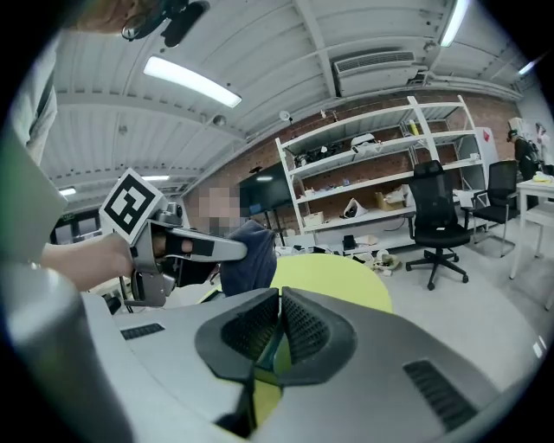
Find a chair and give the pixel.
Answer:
(437, 216)

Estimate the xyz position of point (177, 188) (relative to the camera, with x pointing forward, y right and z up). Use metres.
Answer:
(4.229, -3.959, 1.408)

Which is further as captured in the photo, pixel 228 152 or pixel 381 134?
pixel 228 152

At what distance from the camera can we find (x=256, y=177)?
7.692 ft

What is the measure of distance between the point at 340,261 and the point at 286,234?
7.813 ft

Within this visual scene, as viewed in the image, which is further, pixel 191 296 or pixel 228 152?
pixel 228 152

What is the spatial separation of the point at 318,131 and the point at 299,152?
64.7cm

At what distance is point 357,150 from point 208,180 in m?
3.963

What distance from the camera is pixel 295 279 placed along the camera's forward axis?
0.460 m

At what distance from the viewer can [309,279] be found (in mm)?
428

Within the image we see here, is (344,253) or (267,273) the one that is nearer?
(267,273)

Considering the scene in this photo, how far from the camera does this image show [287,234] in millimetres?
2832

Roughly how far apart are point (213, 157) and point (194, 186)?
1416mm

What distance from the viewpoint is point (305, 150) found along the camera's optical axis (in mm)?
2136

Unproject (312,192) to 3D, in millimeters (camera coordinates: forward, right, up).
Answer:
(1835, 471, 463)

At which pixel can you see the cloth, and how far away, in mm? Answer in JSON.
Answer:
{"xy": [251, 260], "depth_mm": 179}

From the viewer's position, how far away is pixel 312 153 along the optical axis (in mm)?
1758

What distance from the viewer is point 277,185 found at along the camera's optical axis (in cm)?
220.5

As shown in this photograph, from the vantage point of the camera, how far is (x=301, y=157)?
179.9cm
